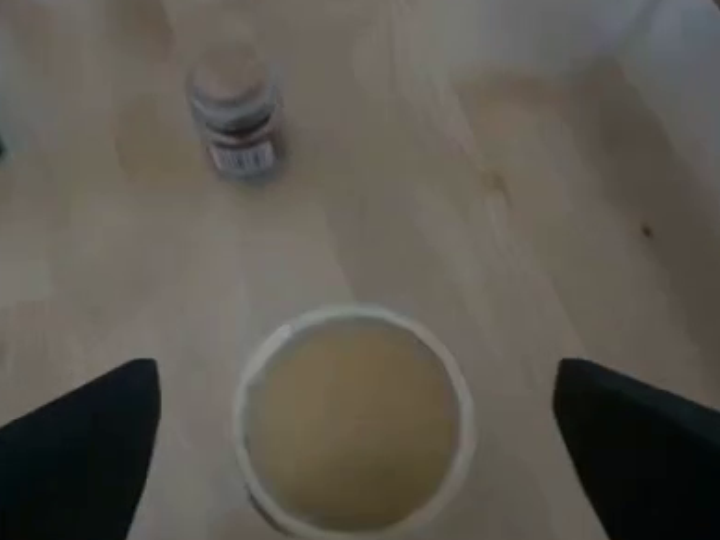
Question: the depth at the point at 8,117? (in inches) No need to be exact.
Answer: 12

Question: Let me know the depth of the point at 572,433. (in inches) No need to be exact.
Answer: 4

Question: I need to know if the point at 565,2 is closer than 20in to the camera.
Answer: Yes.

